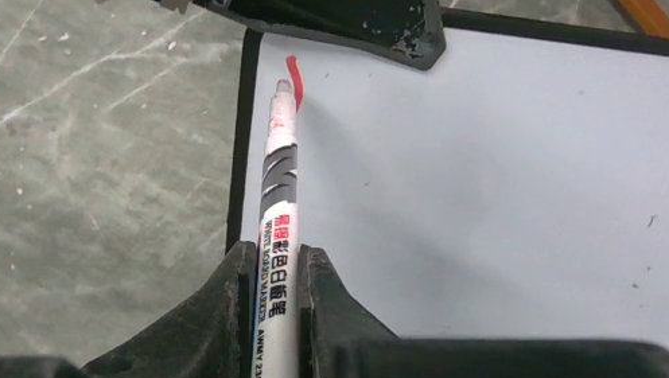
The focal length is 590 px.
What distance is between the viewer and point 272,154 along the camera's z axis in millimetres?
161

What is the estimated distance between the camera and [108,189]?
34.7 cm

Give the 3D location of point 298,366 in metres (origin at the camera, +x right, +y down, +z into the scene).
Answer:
(-0.008, 0.037, 0.122)

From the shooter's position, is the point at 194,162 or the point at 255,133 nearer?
the point at 255,133

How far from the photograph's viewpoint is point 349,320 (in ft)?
0.320

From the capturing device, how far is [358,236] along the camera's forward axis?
0.264 meters

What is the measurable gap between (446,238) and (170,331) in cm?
19.2

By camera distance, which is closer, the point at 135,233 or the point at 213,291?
the point at 213,291

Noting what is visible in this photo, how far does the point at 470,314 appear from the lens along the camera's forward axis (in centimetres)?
31.1

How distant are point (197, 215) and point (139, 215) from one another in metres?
0.035

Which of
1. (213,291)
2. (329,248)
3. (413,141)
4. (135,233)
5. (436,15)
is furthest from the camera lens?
(135,233)

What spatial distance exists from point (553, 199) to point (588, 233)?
32 millimetres

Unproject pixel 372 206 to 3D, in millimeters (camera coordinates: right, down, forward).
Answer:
(16, 8, 252)

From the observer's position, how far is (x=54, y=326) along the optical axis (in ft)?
1.064

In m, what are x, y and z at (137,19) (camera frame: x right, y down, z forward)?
(-0.129, -0.111, 0.374)

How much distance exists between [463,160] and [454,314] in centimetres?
10.6

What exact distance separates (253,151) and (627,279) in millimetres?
202

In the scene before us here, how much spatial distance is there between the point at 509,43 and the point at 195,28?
24.0 centimetres

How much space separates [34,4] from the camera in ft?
1.186

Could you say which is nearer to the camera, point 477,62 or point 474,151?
point 477,62

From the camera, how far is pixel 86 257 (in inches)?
13.23

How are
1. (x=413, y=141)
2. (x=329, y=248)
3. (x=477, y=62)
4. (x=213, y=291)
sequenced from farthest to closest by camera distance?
(x=329, y=248), (x=413, y=141), (x=477, y=62), (x=213, y=291)

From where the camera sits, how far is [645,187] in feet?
0.840
